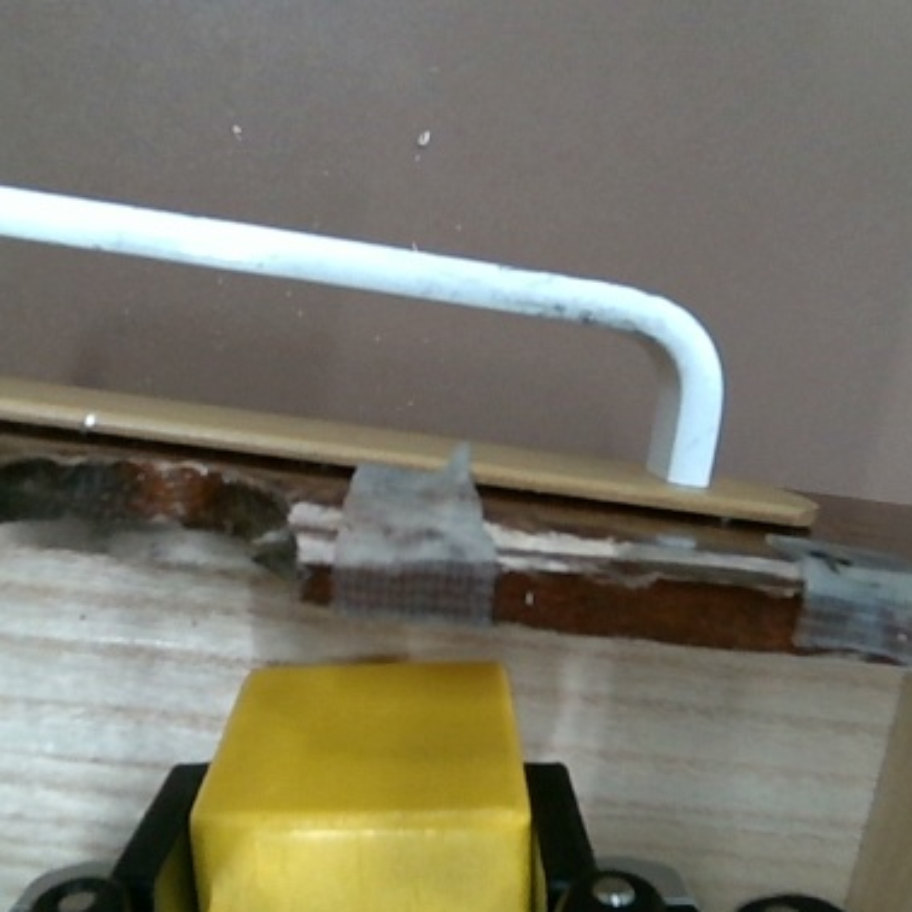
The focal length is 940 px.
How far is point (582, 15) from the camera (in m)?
0.274
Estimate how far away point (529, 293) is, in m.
0.145
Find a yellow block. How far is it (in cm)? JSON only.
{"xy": [363, 814], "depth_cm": 13.3}
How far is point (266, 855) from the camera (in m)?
0.132
